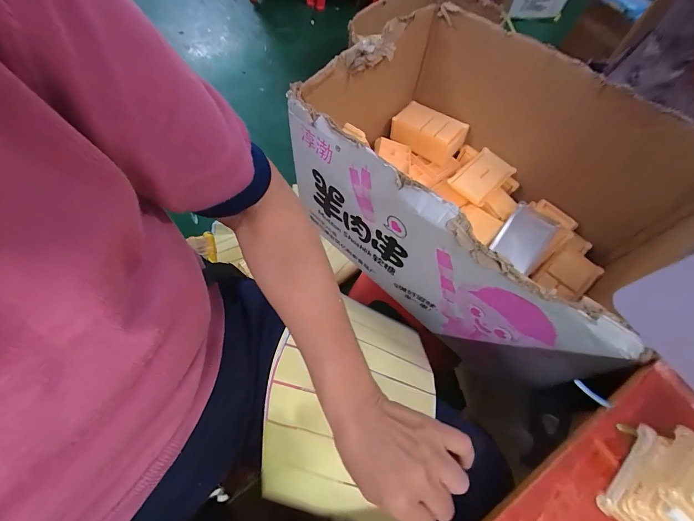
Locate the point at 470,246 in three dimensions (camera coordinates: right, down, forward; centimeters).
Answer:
(13.5, -1.5, 35.8)

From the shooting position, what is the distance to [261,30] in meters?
1.637

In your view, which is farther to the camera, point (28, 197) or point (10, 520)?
point (10, 520)

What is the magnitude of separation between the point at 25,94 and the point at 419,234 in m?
0.364

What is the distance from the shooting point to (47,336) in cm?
15.6

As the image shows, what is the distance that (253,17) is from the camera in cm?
163.8

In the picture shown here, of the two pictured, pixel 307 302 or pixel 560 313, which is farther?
pixel 560 313

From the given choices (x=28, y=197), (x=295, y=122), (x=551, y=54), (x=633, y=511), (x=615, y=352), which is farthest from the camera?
(x=551, y=54)

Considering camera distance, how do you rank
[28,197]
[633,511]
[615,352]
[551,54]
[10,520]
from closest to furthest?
[28,197] < [10,520] < [633,511] < [615,352] < [551,54]

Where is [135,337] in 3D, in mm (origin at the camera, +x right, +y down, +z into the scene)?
(-117, 42, 180)

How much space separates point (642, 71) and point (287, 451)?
2.528 ft

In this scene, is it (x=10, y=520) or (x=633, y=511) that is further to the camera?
(x=633, y=511)

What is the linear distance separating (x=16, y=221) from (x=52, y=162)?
2.7 cm

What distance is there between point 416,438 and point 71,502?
0.233 metres

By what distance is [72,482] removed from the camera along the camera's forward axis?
0.627 ft

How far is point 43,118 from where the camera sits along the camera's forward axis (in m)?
0.123

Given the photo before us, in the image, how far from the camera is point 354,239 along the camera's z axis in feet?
1.876

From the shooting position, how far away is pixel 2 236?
0.128 m

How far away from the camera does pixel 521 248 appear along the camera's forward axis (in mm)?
603

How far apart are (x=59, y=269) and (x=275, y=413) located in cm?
25.7

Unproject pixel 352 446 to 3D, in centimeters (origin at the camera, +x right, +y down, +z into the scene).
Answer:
(0.4, 15.0, 26.3)

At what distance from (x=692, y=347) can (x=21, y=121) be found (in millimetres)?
1187

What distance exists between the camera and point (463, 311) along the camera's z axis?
47.4 cm
